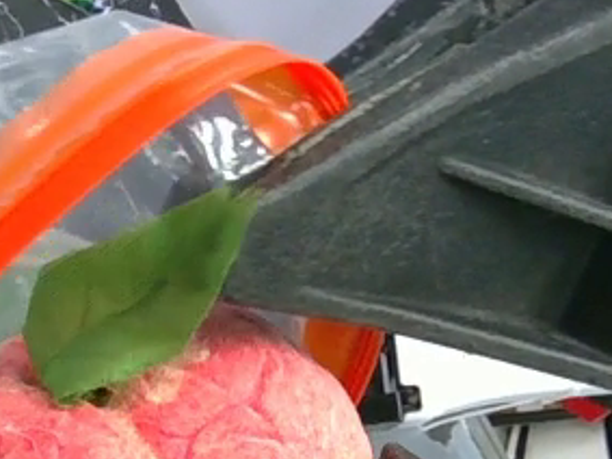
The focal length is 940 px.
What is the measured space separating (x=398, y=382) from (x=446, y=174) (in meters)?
0.363

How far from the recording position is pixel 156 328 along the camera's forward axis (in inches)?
4.47

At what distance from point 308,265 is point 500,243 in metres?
0.035

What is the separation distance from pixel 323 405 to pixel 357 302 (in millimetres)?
14

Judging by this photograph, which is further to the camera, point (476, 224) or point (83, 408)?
point (476, 224)

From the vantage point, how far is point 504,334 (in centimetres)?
14.3

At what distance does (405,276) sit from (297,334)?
0.019 metres

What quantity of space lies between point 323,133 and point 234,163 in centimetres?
1.2

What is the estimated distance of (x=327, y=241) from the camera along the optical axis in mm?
120

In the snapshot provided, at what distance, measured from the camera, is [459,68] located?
126 millimetres

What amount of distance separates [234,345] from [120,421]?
1.9 centimetres

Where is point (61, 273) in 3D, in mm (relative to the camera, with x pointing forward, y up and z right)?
(120, -6, -32)

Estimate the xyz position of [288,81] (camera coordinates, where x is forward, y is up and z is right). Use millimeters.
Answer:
(121, 18, -3)

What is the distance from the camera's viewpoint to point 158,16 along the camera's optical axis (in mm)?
661

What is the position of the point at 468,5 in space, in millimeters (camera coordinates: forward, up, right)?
(140, 31, 22)

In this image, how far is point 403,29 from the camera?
0.452 feet

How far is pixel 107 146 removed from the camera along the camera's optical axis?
0.362ft

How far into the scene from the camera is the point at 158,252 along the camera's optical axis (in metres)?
0.116

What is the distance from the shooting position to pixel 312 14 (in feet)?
2.338

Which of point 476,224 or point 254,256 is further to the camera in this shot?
point 476,224
